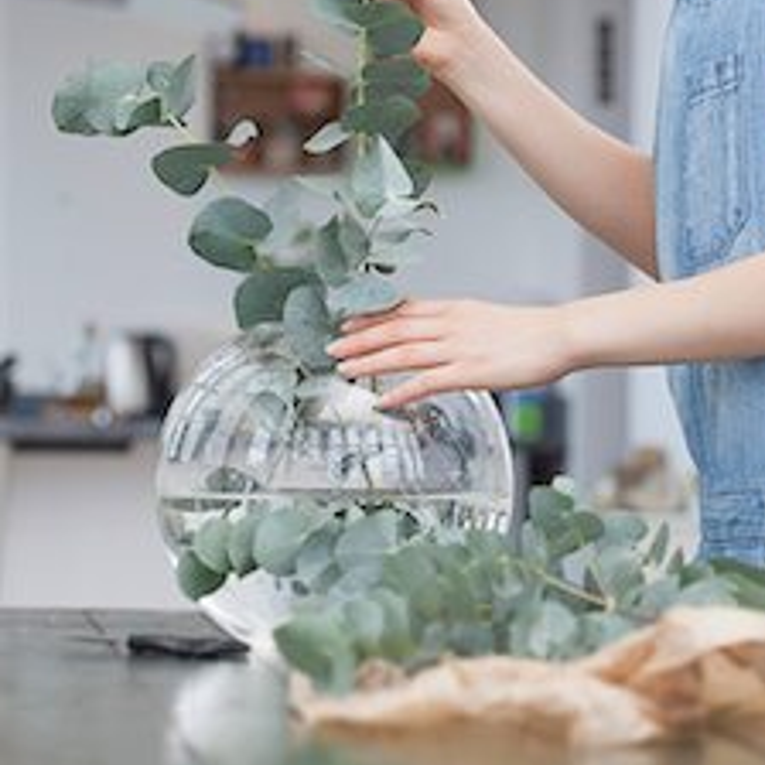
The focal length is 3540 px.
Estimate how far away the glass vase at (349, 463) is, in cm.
219.4
